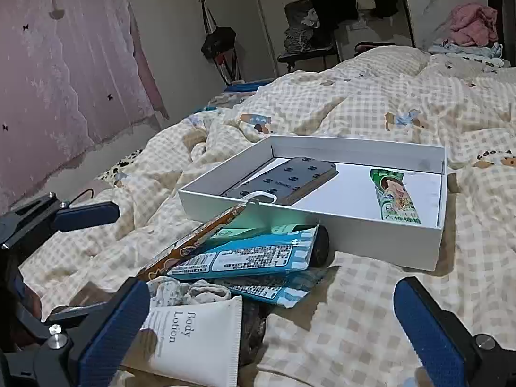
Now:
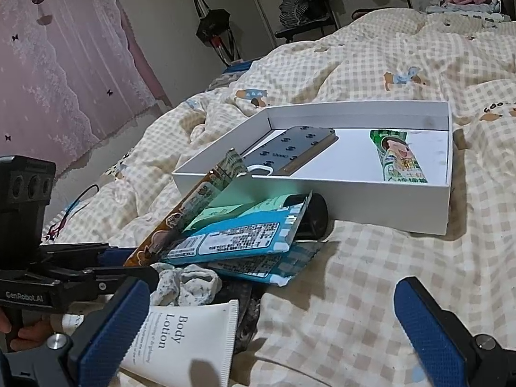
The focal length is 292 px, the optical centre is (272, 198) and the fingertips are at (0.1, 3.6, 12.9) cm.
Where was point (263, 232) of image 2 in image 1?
[278, 253]
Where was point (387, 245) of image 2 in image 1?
[383, 277]
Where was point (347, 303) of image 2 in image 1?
[347, 325]
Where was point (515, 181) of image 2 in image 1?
[501, 226]
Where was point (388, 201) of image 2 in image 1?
[384, 237]
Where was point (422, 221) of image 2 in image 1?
[414, 257]
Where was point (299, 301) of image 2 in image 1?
[303, 322]
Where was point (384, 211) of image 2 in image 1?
[380, 247]
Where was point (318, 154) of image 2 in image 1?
[319, 187]
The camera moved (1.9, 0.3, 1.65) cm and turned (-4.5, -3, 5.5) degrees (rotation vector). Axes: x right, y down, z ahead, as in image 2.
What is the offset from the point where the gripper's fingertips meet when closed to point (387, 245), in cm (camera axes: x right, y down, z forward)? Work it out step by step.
Match in image 1: (383, 277)
Lens distortion: too large to triangulate
Estimated depth ≈ 15.8 cm
Right of the camera ≈ 6.6 cm
Down from the camera ≈ 2.7 cm
Offset = (right, down, depth) − fingertips = (6.6, 2.7, 15.8) − (0.1, 3.6, 12.9) = (6.5, -0.9, 2.9) cm
Between the fingers? no
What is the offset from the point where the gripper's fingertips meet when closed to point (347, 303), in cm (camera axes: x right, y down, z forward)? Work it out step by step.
Match in image 1: (347, 325)
Lens distortion: too large to triangulate
Estimated depth ≈ 13.5 cm
Right of the camera ≈ 3.7 cm
Down from the camera ≈ 5.2 cm
Offset = (right, down, depth) − fingertips = (3.7, 5.2, 13.5) − (0.1, 3.6, 12.9) = (3.6, 1.6, 0.6) cm
Between the fingers? maybe
